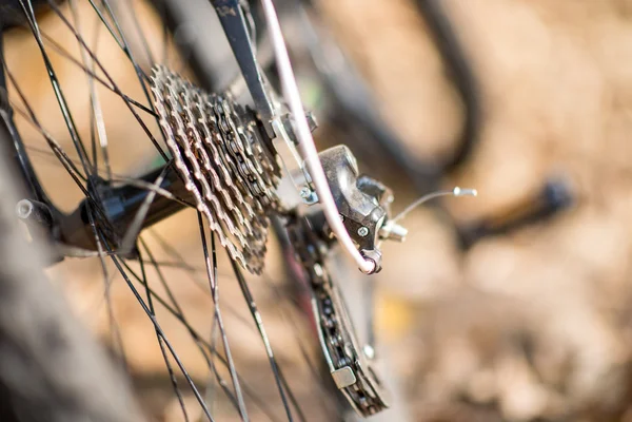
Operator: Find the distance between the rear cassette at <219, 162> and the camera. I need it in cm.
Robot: It's about 43.6 cm away.
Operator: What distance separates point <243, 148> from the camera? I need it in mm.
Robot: 450 mm from the camera.
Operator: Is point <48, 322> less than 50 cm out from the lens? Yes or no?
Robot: Yes
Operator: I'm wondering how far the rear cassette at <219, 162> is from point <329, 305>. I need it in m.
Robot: That's roughly 0.114 m.
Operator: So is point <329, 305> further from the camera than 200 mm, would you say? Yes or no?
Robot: Yes
